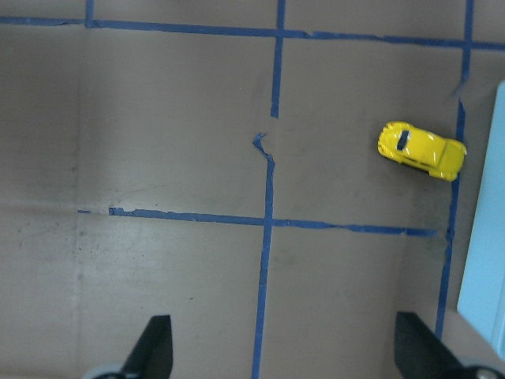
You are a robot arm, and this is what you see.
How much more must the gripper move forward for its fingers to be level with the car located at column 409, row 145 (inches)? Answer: 11.2 in
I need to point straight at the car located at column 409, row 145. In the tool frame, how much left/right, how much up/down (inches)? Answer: 6.8 in to the right and 3.3 in up
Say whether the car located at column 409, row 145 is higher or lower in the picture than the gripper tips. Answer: higher
